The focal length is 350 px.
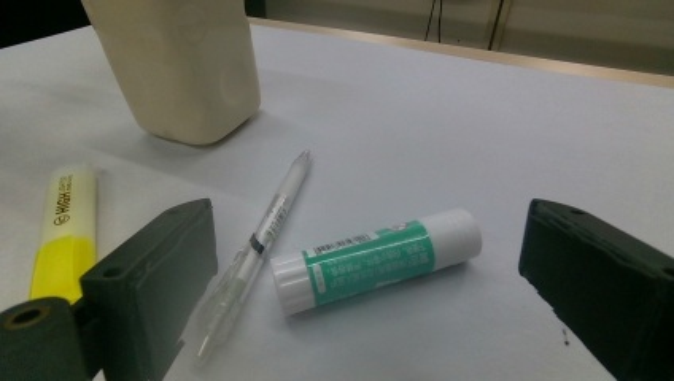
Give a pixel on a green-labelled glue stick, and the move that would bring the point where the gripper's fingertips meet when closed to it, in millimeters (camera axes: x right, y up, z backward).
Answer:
[374,257], offset (7, -23, -35)

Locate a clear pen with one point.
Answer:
(258, 238)

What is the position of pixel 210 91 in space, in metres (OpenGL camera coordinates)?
(-0.084, 0.066, -0.231)

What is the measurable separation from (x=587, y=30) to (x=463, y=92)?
1264 mm

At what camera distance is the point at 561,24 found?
1.22m

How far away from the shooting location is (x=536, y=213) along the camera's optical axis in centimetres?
8.7

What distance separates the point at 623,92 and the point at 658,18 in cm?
121.1

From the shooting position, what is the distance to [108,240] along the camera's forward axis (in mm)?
189

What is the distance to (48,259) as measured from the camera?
0.16 m

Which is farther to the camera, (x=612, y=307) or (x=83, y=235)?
(x=83, y=235)

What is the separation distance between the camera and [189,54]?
8.31 inches

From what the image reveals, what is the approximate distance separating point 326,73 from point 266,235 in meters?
0.23

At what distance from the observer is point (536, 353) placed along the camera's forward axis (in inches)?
5.39

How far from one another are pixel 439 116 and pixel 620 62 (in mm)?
1373

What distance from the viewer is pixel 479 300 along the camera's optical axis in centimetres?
15.5

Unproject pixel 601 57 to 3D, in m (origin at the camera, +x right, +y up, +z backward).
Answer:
(0.954, 0.476, -1.233)

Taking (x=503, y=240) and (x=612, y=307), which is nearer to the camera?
(x=612, y=307)

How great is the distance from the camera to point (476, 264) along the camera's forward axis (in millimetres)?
171

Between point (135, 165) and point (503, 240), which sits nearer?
point (503, 240)
